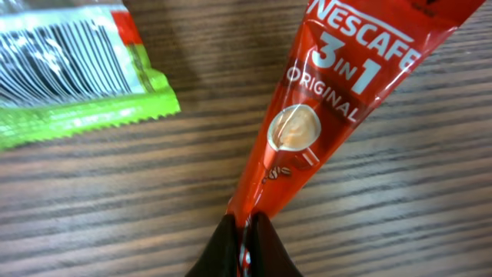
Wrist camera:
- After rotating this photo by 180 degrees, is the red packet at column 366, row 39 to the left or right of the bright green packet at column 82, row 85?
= left
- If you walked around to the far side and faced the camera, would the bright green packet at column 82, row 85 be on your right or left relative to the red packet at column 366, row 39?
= right
